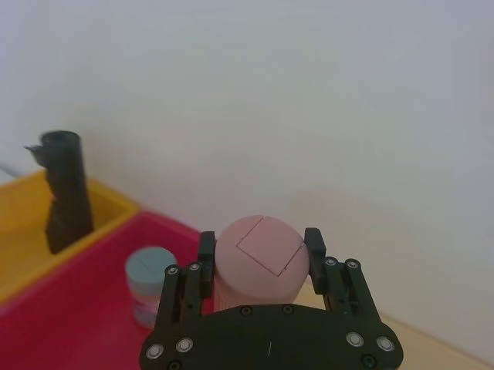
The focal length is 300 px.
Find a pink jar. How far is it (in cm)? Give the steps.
Location: (258, 266)
Edges: (215, 259), (308, 259)
Size in the image = 308 - 215 = 93 px
True size ~ 4.9 cm
Distance from the camera = focal length * true size / size in the image = 300 * 4.9 / 93 = 15.8 cm
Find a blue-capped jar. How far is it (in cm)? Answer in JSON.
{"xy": [150, 281], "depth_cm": 29.1}
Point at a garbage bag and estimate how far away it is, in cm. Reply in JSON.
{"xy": [65, 196], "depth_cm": 35.7}
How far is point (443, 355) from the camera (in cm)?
28.5
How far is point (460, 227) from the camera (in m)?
0.24
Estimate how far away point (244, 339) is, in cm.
10.5
